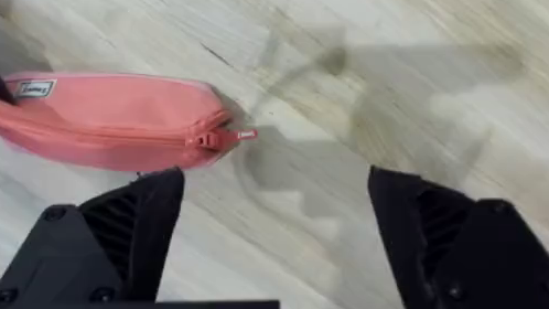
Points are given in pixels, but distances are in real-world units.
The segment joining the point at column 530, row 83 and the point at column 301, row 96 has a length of twenty centimetres.
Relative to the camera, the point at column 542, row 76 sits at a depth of thirty-five centimetres.
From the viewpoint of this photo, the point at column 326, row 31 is thirty-six centimetres away.
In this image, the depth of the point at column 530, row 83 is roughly thirty-five centimetres.
